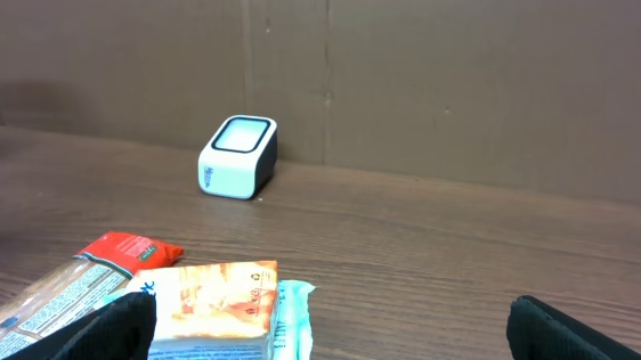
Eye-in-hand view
In the photo, the packet @ (61, 296) is found to the left of the gripper.
The packet @ (61, 296) lies ahead of the gripper tips, along the gripper axis, by 163 mm.
